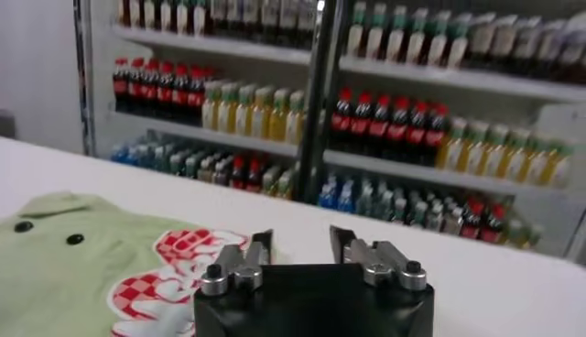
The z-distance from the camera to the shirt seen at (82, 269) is 0.9 feet.
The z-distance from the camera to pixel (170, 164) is 4.5 feet.
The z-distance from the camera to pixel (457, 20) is 3.5 feet.
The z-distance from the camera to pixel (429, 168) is 3.7 feet.
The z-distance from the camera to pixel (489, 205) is 4.0 feet.
